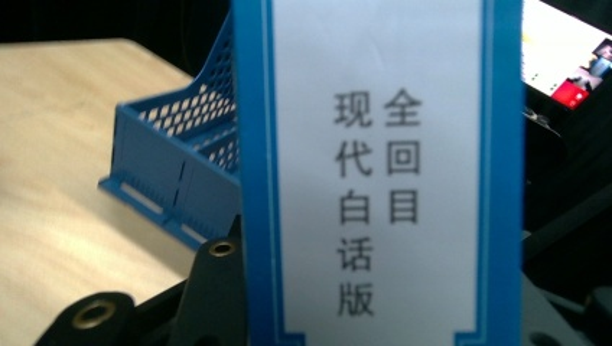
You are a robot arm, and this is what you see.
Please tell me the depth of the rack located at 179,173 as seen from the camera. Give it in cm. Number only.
28.9
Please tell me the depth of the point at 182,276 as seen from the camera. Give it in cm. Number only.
28.9
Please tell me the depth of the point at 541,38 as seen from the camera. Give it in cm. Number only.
174.0
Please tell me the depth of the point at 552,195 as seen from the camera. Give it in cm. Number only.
202.0
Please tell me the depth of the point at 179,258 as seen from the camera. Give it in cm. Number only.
30.2
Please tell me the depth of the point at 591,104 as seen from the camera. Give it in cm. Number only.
181.3
